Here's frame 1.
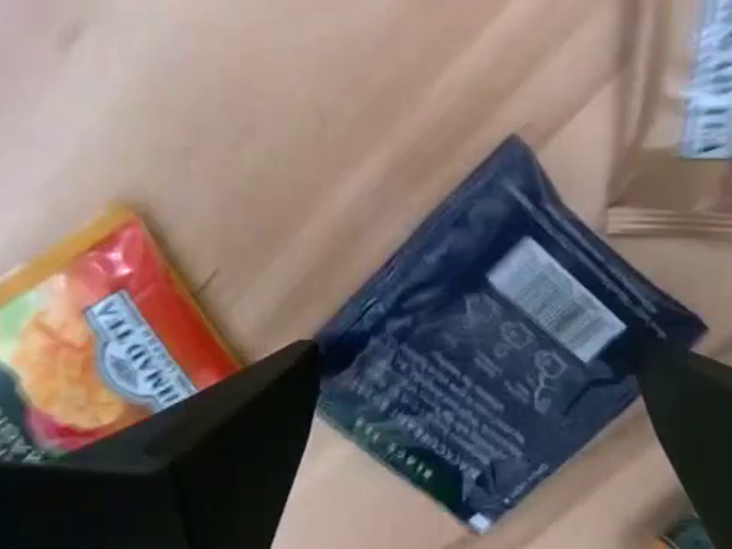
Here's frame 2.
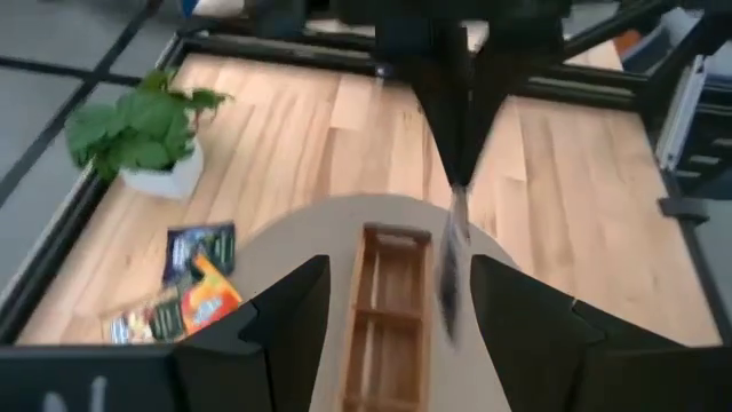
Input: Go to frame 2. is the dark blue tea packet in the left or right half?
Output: left
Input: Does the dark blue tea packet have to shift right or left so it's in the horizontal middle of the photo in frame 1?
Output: left
